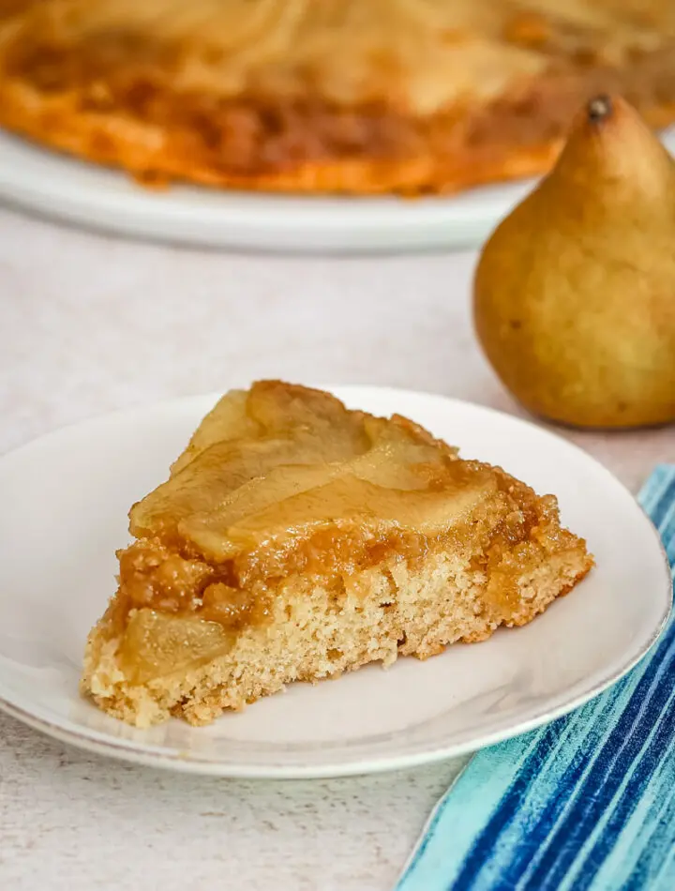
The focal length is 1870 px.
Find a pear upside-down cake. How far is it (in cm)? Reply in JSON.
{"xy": [314, 557], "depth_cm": 40.1}
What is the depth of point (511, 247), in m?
0.515
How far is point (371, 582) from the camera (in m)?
0.408
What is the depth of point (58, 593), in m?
0.419
